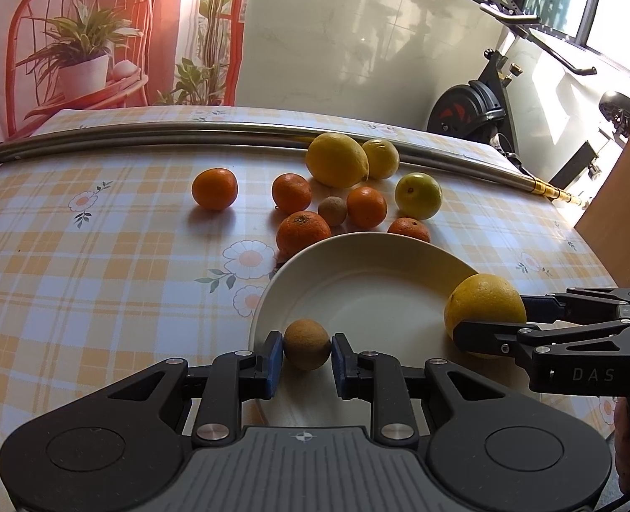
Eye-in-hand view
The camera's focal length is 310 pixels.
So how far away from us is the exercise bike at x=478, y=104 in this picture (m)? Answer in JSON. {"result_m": 1.047}
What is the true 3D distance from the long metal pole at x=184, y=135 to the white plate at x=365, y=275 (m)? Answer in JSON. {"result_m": 0.252}
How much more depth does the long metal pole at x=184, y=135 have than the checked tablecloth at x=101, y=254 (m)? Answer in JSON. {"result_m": 0.117}
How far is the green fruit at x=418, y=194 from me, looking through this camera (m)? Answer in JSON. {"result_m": 0.281}
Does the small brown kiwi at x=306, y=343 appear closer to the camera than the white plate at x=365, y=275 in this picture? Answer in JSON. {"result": true}
